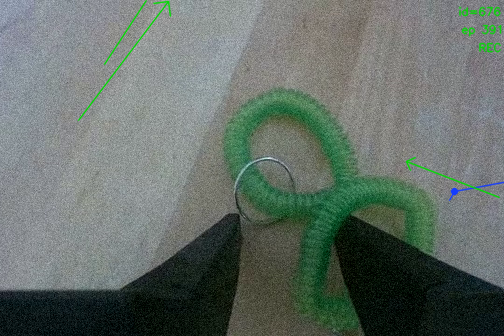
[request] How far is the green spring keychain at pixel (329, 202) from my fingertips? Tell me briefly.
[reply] About 0.8 inches from the green spring keychain at pixel (329, 202).
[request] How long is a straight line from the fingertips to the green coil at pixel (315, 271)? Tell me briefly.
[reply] 0.8 inches in a straight line.
